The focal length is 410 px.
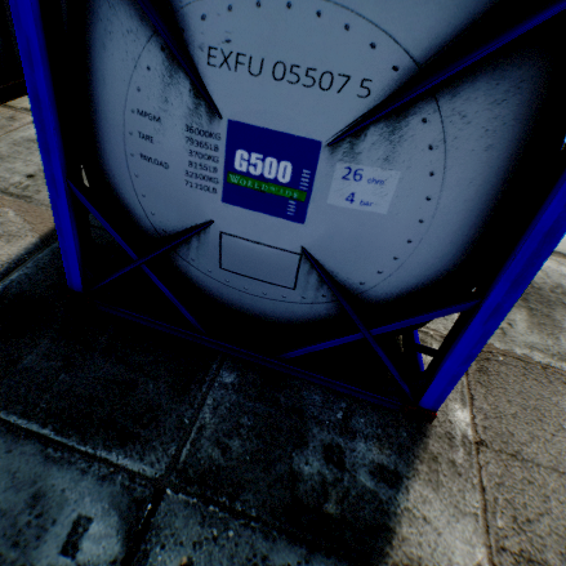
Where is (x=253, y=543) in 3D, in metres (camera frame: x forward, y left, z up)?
(2.38, 0.17, -1.40)

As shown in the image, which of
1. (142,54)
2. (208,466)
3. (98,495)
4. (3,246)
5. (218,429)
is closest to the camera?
(142,54)

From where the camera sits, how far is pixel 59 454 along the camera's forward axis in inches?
98.6

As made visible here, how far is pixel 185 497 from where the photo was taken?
2471mm

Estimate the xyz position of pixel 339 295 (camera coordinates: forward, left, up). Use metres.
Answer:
(2.61, -0.35, -0.07)

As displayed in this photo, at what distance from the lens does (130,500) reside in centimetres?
240

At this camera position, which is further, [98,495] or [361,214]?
[98,495]

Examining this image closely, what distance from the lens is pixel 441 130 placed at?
1921 millimetres

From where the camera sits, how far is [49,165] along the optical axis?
2.52m

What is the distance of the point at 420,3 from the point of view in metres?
1.65

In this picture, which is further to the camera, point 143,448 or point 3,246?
point 3,246

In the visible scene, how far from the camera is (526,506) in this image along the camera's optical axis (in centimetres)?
281

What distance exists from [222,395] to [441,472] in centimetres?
153

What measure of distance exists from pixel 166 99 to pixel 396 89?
3.82 ft

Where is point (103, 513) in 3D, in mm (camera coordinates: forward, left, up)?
(2335, 985, -1245)

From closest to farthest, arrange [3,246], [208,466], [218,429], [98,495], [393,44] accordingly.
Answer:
[393,44], [98,495], [208,466], [218,429], [3,246]

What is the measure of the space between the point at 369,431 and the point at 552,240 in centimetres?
170

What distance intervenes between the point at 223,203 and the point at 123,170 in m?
0.74

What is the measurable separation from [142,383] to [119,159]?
60.8 inches

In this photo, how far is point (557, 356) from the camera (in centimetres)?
386

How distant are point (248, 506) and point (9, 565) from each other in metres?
1.21

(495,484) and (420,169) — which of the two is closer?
(420,169)

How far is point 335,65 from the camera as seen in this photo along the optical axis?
180cm
